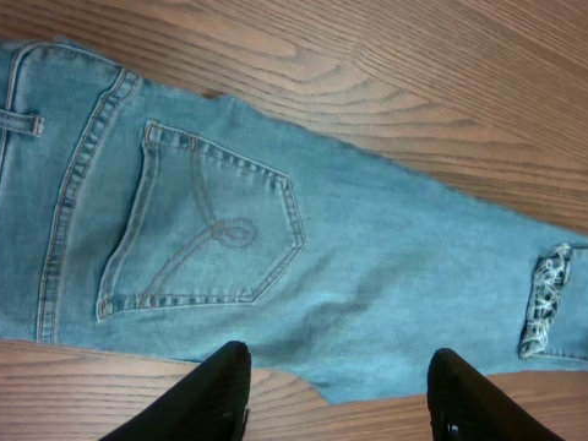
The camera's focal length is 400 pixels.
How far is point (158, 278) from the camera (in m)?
0.297
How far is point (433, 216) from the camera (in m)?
0.388
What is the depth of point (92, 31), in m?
0.269
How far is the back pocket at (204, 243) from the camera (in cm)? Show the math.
Physical size ≈ 12.4 cm
Endpoints: (129, 221), (286, 267)
Size in the image = √((286 - 129)² + (267 - 221)²) = 164 px
Depth = focal length × physical size / size in the image = 400 × 12.4 / 164 = 30.2 cm
